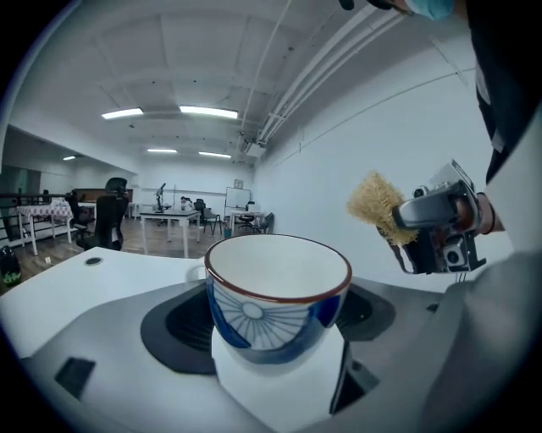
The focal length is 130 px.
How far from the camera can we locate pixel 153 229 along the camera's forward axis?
3.18 metres

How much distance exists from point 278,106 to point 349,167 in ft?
5.87

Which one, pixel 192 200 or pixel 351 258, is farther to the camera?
pixel 192 200

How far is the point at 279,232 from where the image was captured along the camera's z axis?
3.11m

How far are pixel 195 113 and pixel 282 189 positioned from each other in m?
3.38

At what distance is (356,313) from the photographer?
67 millimetres

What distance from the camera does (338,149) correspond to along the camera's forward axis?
1489 millimetres

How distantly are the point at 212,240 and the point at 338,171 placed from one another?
3173mm

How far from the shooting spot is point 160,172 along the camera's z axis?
4.46m

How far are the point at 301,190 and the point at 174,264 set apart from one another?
2210 mm

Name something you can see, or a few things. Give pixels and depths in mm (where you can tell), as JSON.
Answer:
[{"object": "cup", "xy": [275, 293]}, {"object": "scrubber", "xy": [377, 203], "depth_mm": 105}]

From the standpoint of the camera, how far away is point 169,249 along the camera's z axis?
209.6 cm

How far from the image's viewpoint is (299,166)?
7.838 feet

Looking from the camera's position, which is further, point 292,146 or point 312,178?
point 292,146

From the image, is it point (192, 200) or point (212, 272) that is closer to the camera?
point (212, 272)

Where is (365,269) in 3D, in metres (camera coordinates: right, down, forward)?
(0.952, 0.563, 1.093)

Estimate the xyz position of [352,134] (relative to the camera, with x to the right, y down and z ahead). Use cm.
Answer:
(96.8, -97.2, 125.8)

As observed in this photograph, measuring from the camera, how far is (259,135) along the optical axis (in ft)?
10.53
